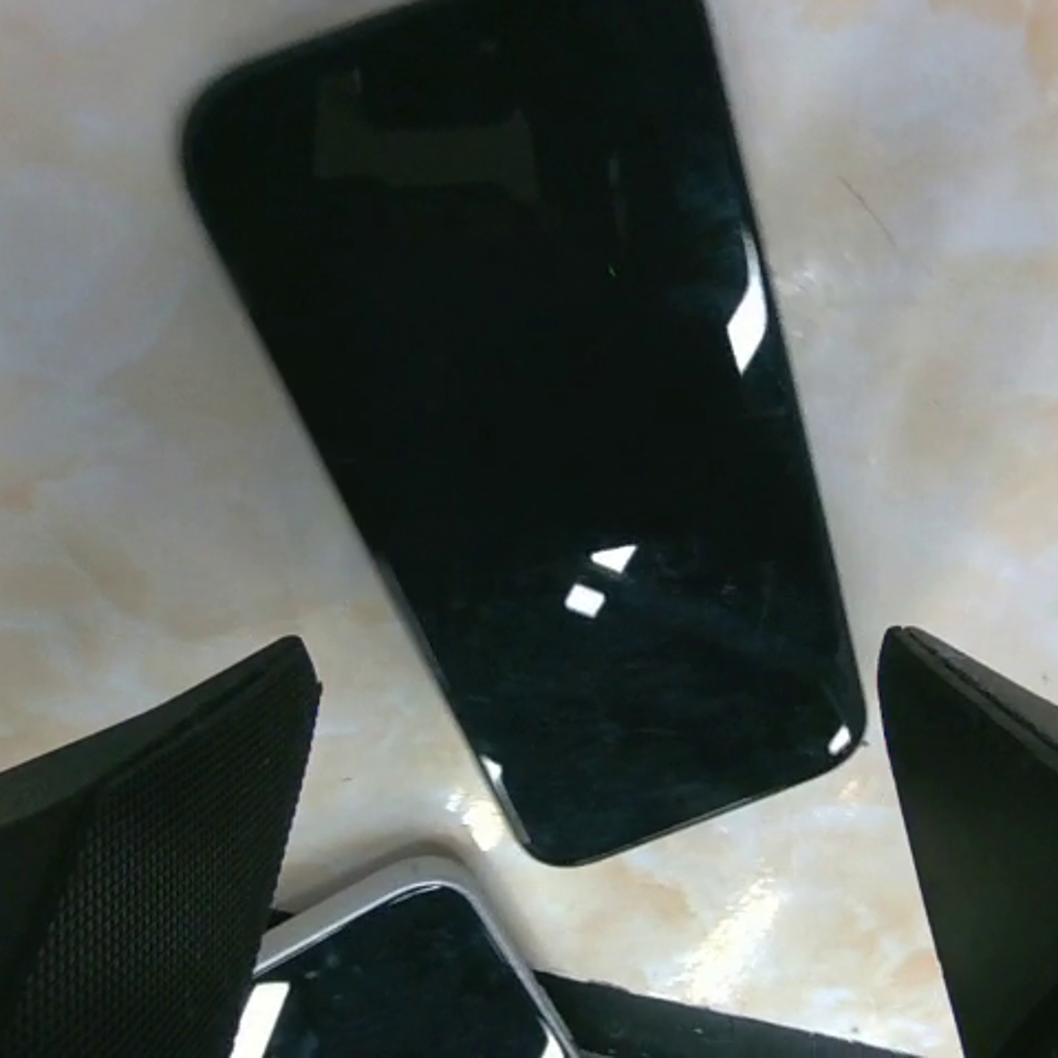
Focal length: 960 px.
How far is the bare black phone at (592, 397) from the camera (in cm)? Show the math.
Physical span ≈ 7.2 cm
Endpoints: (336, 493), (780, 328)
Span in pixels = √((780 - 336)² + (493 - 328)²) = 474 px
Depth = focal length · physical span / span in pixels = 960 · 7.2 / 474 = 14.6 cm
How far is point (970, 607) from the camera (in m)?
0.184
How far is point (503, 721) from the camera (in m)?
0.166
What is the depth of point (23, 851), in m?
0.072
